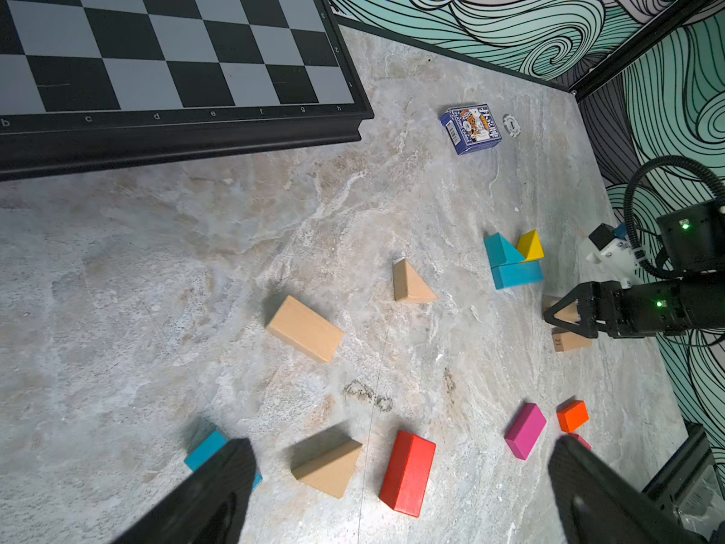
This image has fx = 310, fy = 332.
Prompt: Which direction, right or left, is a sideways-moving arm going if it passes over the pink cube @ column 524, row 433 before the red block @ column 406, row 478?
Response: Left

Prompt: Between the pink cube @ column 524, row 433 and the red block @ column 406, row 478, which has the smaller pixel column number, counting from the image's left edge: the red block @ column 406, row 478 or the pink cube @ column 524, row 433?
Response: The red block

